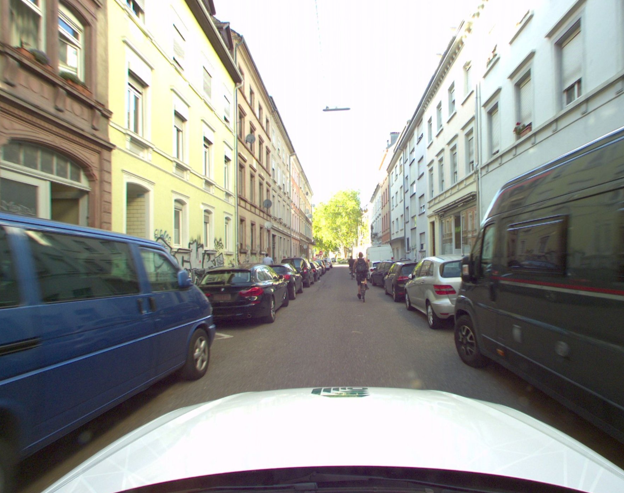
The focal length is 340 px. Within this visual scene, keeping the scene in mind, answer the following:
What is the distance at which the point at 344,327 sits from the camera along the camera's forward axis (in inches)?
294

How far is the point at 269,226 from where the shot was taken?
2742cm

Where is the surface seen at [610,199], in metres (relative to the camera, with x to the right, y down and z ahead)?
(1.94, -0.30, 2.10)

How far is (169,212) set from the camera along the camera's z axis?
12663mm

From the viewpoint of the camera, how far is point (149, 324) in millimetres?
3585

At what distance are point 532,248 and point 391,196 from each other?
37.1 metres

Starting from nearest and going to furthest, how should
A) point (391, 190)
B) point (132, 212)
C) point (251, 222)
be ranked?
point (132, 212) → point (251, 222) → point (391, 190)

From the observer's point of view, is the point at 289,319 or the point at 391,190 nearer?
the point at 289,319

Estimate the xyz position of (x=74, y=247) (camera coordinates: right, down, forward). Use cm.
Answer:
(-192, 2, 295)

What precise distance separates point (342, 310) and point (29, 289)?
26.9 ft

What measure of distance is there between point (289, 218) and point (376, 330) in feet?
111

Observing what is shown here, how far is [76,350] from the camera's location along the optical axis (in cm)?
260

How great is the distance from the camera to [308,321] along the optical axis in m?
8.48

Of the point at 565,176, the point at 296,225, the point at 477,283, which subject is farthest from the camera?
the point at 296,225

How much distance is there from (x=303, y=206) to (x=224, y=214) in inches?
1483

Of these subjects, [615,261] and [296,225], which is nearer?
[615,261]

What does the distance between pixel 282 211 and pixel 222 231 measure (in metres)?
18.2

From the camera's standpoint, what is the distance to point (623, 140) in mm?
2062

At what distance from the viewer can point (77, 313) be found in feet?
8.97

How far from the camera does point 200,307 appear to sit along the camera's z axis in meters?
4.93

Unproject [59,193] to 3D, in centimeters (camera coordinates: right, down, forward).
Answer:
(-625, -128, 912)

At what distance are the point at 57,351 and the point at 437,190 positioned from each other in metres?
20.6

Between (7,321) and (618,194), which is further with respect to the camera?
(7,321)
